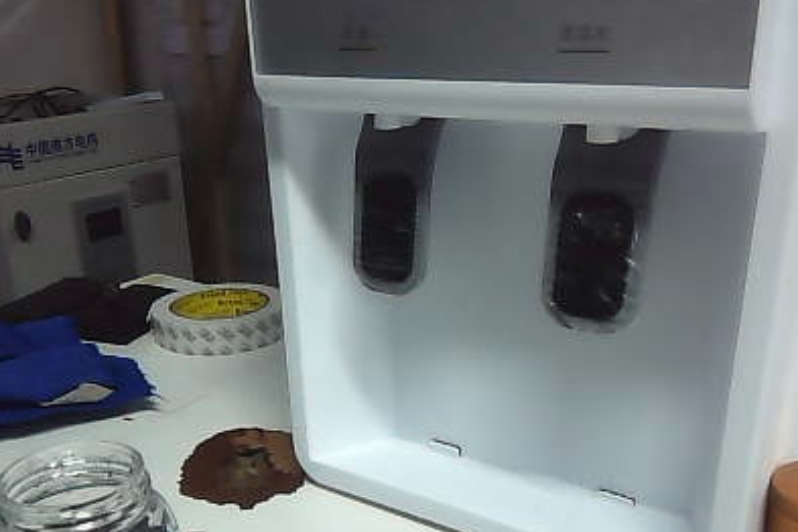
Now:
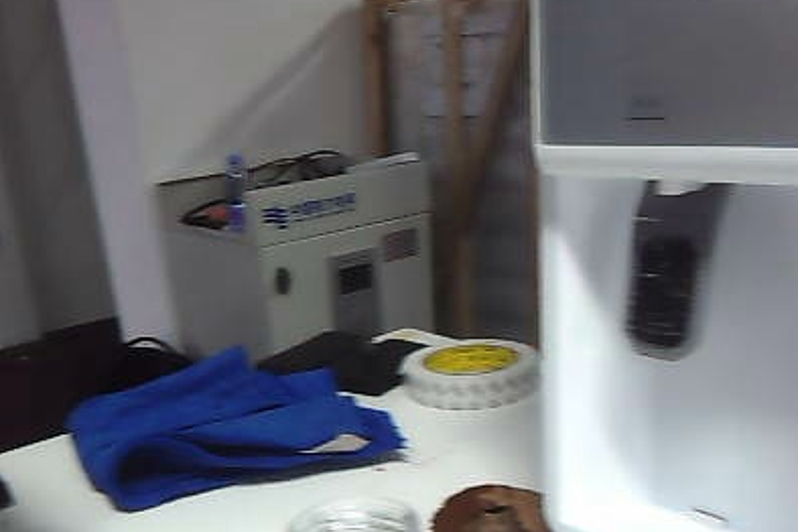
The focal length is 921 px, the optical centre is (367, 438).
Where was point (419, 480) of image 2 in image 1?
[170, 428]
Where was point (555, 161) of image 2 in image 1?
[276, 93]
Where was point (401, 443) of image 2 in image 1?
[150, 391]
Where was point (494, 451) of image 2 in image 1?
[246, 395]
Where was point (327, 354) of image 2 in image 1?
[69, 301]
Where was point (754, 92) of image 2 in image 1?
[456, 26]
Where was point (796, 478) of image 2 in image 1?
[518, 402]
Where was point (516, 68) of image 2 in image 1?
hidden
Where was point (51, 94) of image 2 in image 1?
out of view
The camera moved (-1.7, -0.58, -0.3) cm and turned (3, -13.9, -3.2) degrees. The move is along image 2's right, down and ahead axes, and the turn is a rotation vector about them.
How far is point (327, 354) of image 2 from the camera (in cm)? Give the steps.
Match in image 1: (69, 301)
Lens distortion: small
Without the rotation = (69, 301) rotated by (-3, 13.9, 3.2) degrees = (309, 346)
Disparity in x = 309 - 327 = -18 px
Pixels from centre = 309 - 367 = -58 px
Depth = (focal length * move right - pixels from centre * move ahead) / disparity = (921 * (-1.7) - (-58) * (-0.3)) / (-18) = (-1565.7 - 17.4) / (-18) = -1583.1 / (-18) = 87.9 cm
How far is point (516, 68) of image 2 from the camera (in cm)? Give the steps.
Match in image 1: hidden, so can't triangulate
Estimated depth: about 191.4 cm
